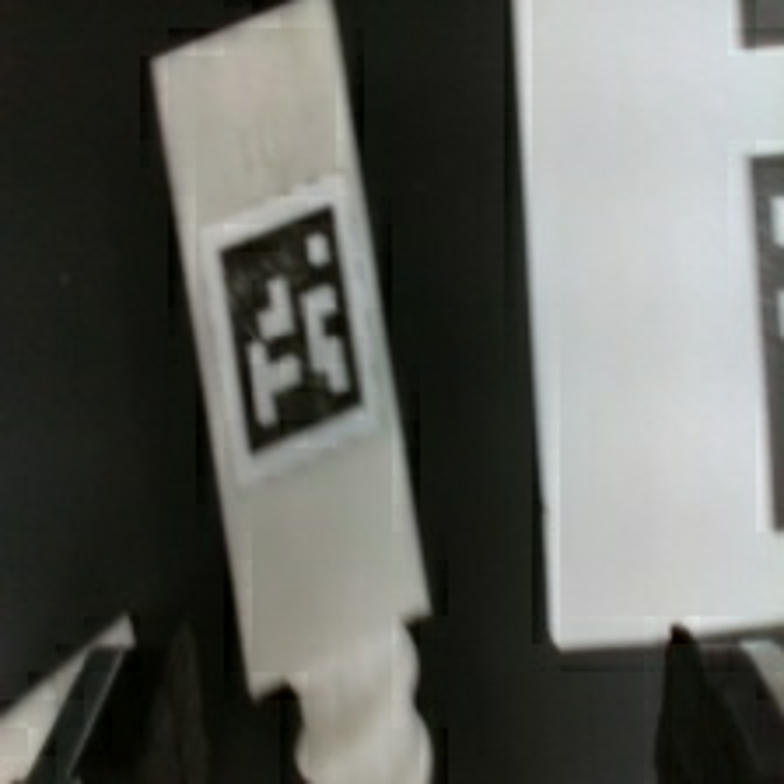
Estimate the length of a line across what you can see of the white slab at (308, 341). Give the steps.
Actual size ≈ 3.0 cm
Opposite edges: (202, 358), (382, 330)
Size in the image = √((382 - 202)² + (358 - 330)²) = 182 px
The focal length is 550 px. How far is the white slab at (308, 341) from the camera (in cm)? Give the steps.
Depth = focal length · actual size / size in the image = 550 · 3.0 / 182 = 9.1 cm
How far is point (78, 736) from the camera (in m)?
0.066
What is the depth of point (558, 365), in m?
0.124
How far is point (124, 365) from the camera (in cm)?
12.1
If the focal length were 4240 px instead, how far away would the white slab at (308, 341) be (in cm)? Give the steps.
Depth = focal length · actual size / size in the image = 4240 · 3.0 / 182 = 69.9 cm
